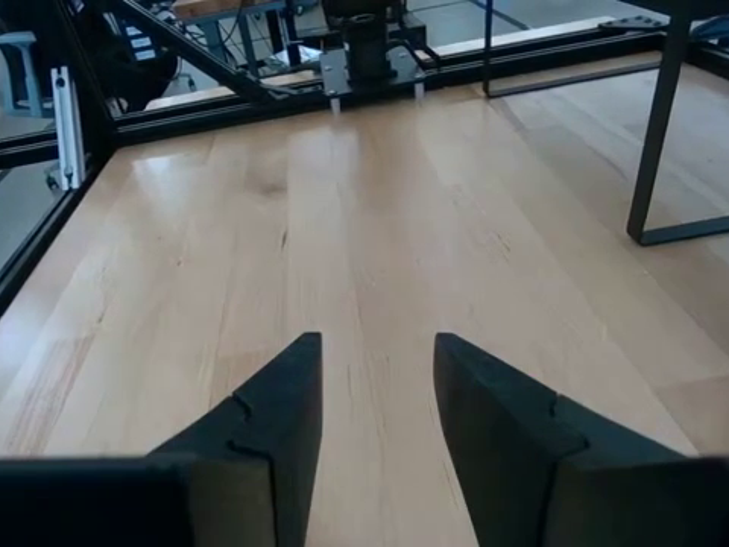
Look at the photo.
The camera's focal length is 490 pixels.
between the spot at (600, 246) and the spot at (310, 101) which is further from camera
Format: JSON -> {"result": "spot at (310, 101)"}
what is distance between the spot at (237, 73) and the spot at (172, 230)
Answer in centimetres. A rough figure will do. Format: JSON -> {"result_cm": 26}
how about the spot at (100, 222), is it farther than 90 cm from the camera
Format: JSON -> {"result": false}
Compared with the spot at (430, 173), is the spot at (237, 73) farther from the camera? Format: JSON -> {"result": true}
